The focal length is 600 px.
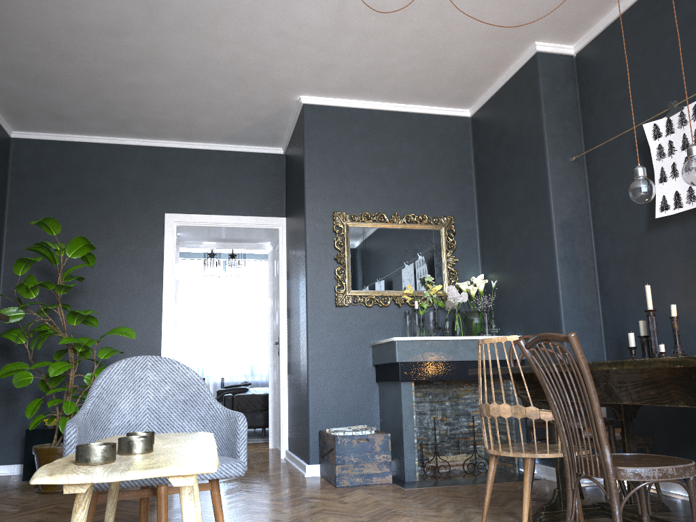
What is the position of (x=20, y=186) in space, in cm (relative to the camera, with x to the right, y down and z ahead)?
(-295, -76, 542)

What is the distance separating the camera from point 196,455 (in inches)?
46.4

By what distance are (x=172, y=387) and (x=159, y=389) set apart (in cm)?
5

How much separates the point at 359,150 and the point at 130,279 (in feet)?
7.85

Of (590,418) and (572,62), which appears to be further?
(572,62)

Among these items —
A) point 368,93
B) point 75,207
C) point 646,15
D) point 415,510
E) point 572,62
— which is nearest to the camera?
point 415,510

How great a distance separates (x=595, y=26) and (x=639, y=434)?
2.68 metres

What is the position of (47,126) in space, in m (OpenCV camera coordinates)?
(-2.69, -1.29, 5.39)

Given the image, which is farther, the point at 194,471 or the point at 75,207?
the point at 75,207

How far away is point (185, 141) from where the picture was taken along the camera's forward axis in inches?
229

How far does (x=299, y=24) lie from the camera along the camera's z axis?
13.0ft

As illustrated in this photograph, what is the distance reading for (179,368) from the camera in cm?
252

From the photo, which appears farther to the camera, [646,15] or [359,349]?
[359,349]

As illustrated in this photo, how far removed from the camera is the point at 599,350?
3.97m

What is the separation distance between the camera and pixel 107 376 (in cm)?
235

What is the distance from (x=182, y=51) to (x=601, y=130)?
294 cm

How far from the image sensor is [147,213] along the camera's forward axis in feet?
18.5

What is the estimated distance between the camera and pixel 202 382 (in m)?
2.49

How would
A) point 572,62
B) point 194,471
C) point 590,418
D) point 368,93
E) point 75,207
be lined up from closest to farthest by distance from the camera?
point 194,471 → point 590,418 → point 572,62 → point 368,93 → point 75,207

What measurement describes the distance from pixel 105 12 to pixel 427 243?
2.86 m

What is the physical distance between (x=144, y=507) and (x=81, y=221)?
381 centimetres

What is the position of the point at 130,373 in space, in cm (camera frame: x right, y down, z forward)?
(-88, 42, 244)

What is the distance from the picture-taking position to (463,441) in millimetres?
4731
